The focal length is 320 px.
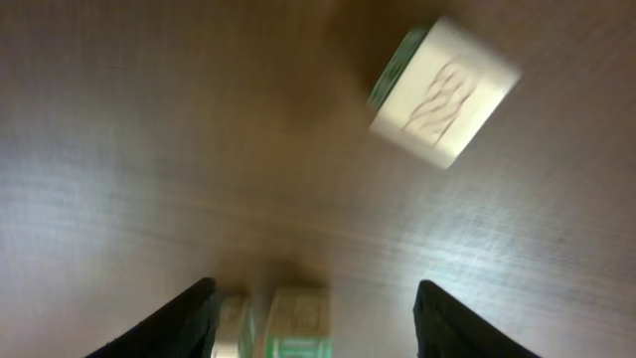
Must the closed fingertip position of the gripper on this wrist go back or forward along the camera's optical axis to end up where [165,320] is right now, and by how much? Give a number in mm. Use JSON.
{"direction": "back", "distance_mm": 28}

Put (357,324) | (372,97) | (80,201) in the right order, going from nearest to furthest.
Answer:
(372,97)
(80,201)
(357,324)

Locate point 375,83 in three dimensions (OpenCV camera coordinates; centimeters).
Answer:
(2.3, -3.7, 12.6)

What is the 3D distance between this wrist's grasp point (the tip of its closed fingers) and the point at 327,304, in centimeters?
7.7

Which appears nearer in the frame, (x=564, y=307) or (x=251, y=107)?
(x=251, y=107)

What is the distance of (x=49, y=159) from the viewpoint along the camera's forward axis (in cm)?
14.6

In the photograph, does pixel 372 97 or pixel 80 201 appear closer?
pixel 372 97

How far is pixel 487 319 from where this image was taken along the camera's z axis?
17.2cm

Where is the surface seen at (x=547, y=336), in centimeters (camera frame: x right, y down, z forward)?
(12.8, 8.7, 17.6)

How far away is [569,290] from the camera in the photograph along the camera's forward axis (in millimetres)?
162

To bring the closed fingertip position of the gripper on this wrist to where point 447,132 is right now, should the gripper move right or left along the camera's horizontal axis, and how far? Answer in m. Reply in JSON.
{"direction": "right", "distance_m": 0.041}

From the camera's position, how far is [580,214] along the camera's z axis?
144mm

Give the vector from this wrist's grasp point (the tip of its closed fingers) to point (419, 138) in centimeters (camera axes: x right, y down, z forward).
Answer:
(3.3, -4.7, 0.7)

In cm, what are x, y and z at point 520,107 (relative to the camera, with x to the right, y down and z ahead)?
(8.1, -2.8, 12.7)

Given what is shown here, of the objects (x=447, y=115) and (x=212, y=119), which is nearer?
(x=447, y=115)

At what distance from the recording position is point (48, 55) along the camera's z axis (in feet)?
0.417

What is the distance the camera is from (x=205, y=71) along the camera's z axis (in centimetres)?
12.7

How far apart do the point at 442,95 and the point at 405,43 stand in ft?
0.104

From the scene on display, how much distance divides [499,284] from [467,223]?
43 millimetres

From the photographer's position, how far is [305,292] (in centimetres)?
17.0

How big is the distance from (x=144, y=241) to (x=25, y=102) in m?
0.078

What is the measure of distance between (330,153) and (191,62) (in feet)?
0.218

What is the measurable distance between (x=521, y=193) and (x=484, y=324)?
0.097 metres

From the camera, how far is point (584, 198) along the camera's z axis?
0.462ft

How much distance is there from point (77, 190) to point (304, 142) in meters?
0.112

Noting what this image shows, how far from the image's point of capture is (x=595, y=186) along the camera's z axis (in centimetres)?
13.9

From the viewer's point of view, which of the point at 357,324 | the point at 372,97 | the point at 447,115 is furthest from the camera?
the point at 357,324
